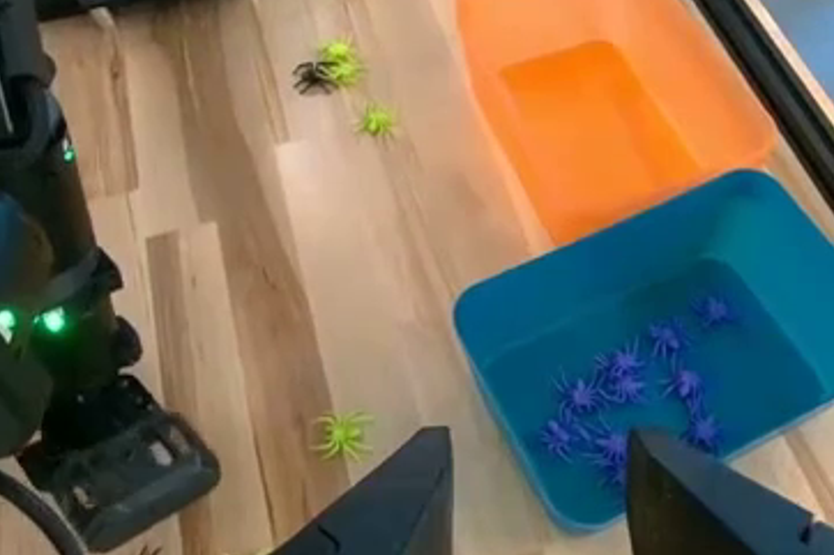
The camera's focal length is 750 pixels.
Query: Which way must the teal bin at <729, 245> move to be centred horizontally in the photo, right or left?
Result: Left
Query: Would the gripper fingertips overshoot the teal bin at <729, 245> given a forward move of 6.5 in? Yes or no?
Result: No
